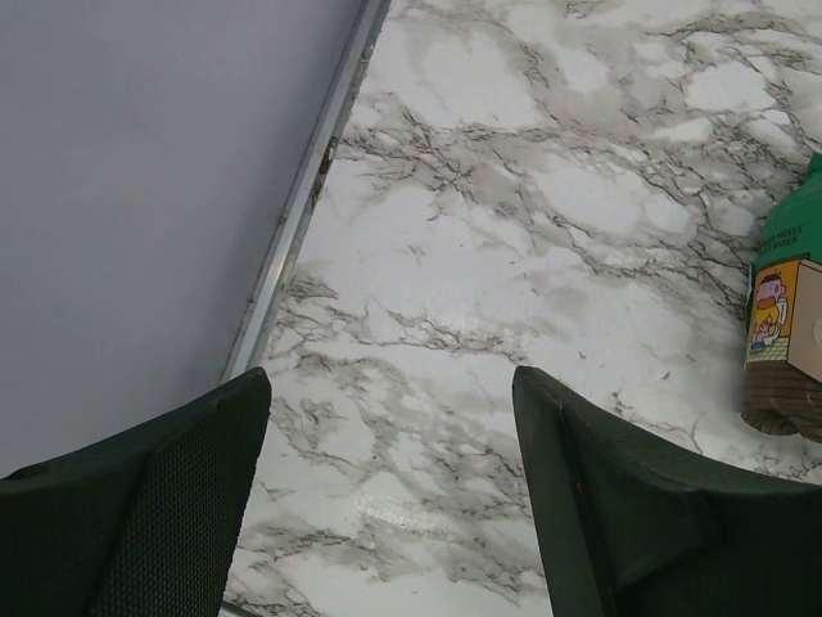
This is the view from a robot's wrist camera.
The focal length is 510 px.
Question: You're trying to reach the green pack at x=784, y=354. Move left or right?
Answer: right

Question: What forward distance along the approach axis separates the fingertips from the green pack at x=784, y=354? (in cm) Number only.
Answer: 7.1

